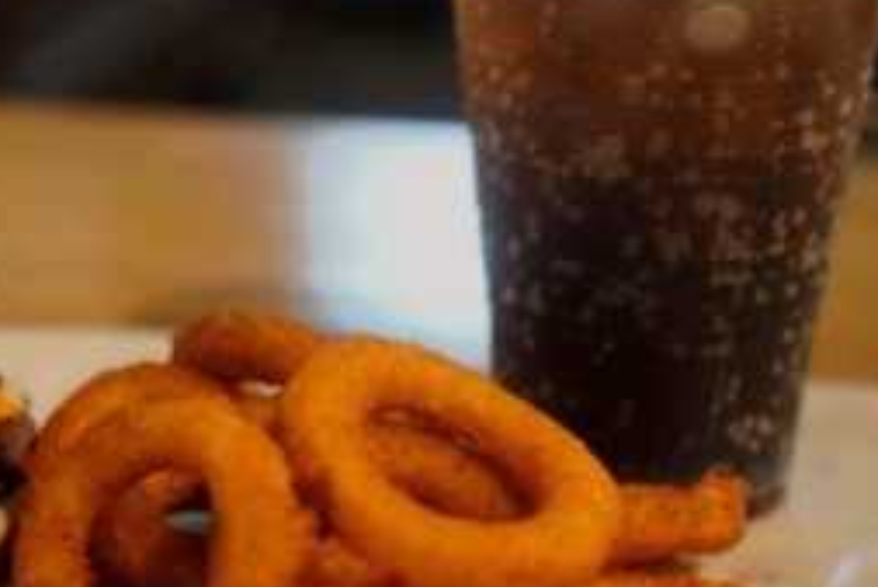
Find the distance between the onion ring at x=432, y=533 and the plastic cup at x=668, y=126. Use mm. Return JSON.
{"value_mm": 101}
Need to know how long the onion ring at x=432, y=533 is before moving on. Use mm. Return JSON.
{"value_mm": 60}
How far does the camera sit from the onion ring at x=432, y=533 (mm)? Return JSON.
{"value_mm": 511}
